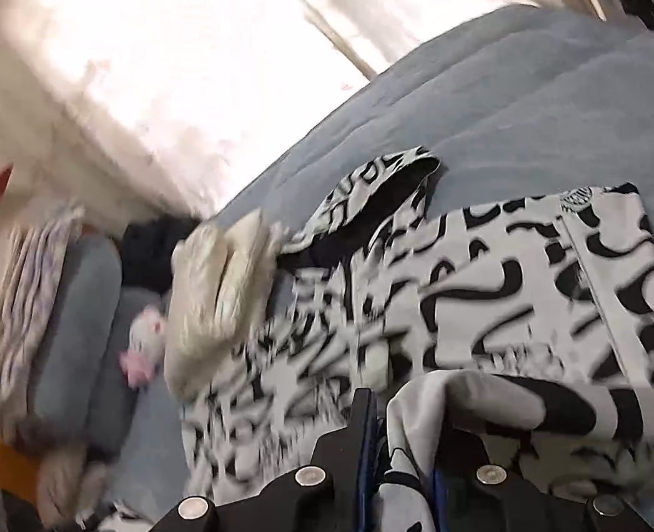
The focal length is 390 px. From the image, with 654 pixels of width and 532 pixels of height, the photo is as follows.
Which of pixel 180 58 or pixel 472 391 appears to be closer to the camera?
pixel 472 391

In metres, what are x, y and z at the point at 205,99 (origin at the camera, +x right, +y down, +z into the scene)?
(-0.580, -0.764, 1.602)

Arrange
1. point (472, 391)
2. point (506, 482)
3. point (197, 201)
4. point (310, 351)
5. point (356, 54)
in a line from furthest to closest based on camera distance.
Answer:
point (197, 201) > point (356, 54) > point (310, 351) > point (472, 391) > point (506, 482)

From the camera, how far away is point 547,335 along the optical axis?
30.3 cm

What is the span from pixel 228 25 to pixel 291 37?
0.276 m

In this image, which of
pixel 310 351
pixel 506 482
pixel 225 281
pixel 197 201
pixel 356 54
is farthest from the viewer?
pixel 197 201

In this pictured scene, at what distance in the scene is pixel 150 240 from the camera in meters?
1.712

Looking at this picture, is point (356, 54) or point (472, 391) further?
point (356, 54)

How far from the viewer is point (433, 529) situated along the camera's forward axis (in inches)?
2.45

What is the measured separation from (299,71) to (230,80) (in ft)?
1.007

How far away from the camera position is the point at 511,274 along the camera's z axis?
1.229ft

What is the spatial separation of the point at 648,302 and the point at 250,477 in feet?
1.703

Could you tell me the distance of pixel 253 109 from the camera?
5.408 feet

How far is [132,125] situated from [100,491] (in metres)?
1.600

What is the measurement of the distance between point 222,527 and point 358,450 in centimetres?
3.6

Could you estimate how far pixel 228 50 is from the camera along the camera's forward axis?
144.2 centimetres

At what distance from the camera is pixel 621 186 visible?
1.091ft

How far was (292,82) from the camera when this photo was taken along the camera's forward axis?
155.6 cm

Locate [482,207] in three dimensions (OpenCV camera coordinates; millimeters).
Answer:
(198, -78, 466)

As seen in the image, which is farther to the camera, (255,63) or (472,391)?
(255,63)

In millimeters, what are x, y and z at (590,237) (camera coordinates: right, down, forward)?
(266, -36, 327)

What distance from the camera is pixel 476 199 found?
491mm

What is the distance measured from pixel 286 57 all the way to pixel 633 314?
1.594 m
